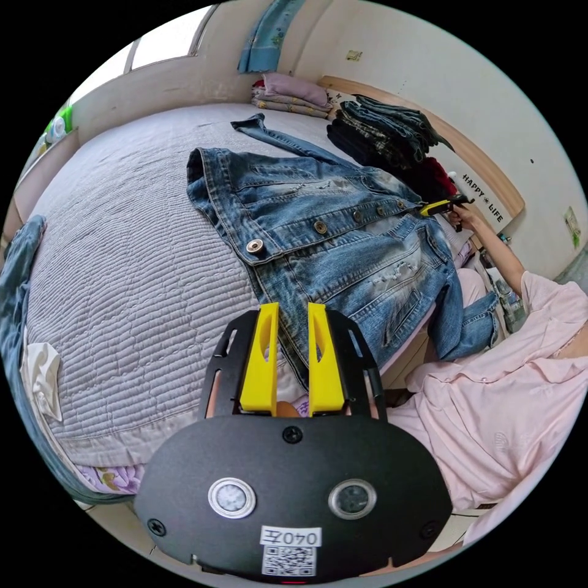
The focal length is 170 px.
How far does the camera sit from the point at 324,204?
282mm

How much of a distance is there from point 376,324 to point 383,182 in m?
0.565

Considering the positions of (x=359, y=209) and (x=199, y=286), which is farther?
(x=359, y=209)

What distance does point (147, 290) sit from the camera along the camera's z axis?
161 mm

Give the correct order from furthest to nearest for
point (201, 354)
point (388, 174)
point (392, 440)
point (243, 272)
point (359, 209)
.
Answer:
point (388, 174)
point (359, 209)
point (243, 272)
point (201, 354)
point (392, 440)

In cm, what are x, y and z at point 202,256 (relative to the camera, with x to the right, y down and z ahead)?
(-12.3, -5.6, 19.9)

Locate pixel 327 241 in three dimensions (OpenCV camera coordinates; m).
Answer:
(0.045, -0.087, 0.246)

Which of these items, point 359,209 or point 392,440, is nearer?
point 392,440

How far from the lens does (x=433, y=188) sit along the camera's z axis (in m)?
0.601

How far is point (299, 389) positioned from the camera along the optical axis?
176mm

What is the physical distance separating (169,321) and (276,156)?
521 mm

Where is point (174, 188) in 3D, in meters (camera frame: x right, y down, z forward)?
(-0.243, -0.218, 0.247)

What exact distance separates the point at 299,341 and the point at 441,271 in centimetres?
41.3

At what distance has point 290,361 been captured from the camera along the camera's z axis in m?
0.175

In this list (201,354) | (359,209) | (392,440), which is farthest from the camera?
(359,209)

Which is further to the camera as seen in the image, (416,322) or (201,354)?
(416,322)

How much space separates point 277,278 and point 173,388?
16.8 centimetres

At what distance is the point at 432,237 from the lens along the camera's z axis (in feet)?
1.266

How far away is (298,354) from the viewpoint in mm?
175

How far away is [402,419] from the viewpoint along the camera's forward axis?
26.7cm

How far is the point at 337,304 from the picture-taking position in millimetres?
204

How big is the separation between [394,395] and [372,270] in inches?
18.32

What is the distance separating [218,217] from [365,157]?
73.9 centimetres
